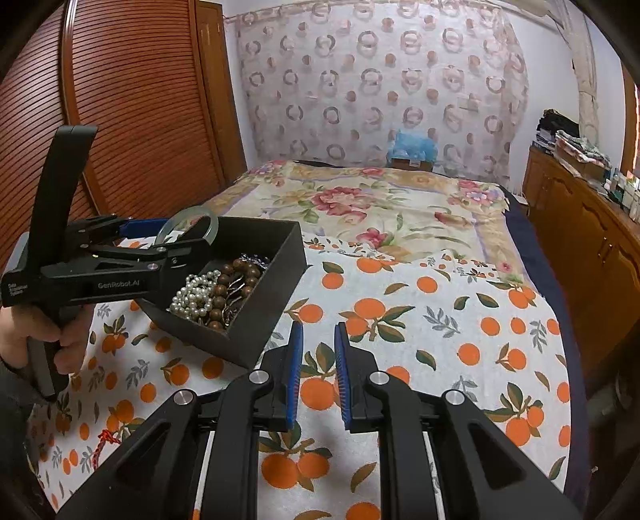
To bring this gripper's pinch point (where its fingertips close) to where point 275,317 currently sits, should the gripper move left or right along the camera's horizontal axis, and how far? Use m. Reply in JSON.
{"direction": "left", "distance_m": 0.039}

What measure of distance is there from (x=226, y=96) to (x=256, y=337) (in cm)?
216.5

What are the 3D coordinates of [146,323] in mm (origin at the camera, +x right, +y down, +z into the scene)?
(-194, 60, 224)

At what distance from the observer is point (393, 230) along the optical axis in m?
0.803

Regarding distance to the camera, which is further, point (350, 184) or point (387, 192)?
point (350, 184)

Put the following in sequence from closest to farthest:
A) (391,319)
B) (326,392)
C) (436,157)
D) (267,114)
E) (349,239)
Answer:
(326,392), (391,319), (349,239), (436,157), (267,114)

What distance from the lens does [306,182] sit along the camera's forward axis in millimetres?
1202

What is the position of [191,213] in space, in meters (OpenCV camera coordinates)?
(-0.129, -0.057, 0.222)

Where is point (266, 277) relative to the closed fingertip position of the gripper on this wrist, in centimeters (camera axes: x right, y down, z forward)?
(-4.0, -3.1, 5.3)

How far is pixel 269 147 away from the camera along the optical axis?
2034 mm

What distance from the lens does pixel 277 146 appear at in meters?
2.003

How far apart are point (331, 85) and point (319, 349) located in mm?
1990

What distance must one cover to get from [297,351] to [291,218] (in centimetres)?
86.0

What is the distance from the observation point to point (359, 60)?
1310 mm

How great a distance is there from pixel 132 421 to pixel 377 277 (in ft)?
0.909

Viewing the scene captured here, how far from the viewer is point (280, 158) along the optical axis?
6.802 ft

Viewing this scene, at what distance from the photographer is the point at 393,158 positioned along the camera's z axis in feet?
5.191

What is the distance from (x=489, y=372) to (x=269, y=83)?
89.19 inches

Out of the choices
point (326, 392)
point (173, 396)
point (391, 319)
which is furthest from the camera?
point (391, 319)

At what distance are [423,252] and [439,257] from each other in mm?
66

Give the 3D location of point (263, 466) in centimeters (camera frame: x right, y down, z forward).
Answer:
(-3.7, 13.2, 12.4)

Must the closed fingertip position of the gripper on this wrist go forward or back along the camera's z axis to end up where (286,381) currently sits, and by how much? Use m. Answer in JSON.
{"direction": "back", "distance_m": 0.050}

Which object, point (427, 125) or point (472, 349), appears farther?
point (427, 125)

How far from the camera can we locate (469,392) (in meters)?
0.144

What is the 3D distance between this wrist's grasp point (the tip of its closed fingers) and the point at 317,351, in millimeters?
67

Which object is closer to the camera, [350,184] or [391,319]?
[391,319]

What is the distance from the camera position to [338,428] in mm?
142
